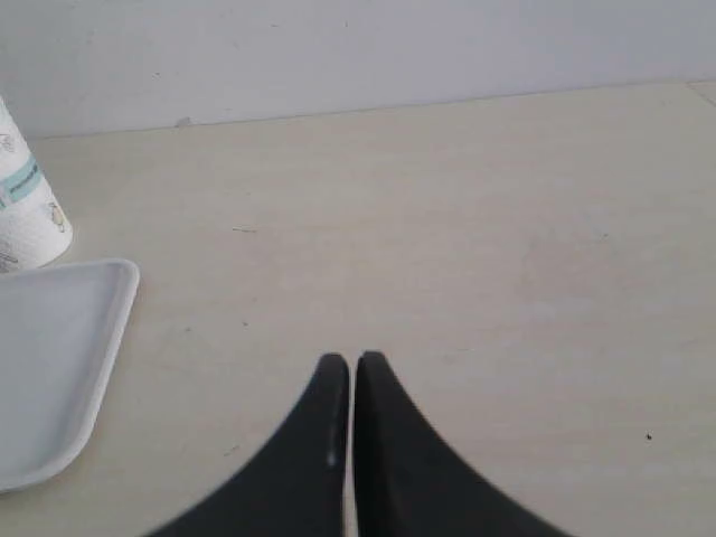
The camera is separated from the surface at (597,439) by 283 millimeters.
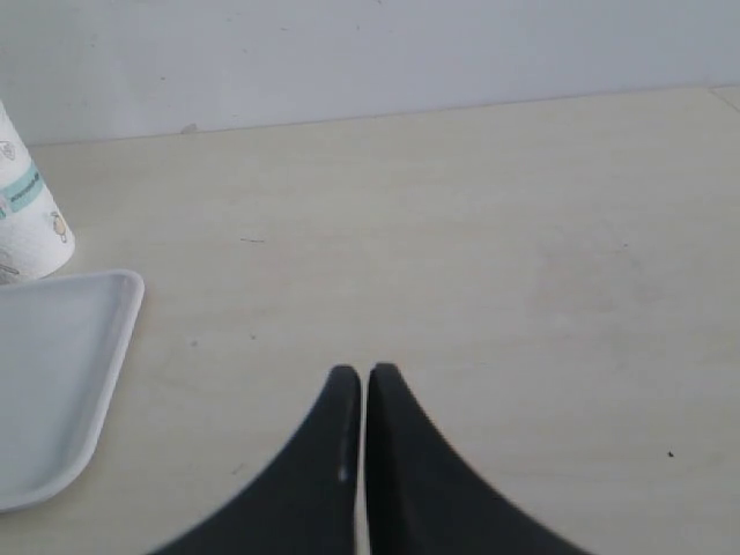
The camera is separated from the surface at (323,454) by 81 millimeters.
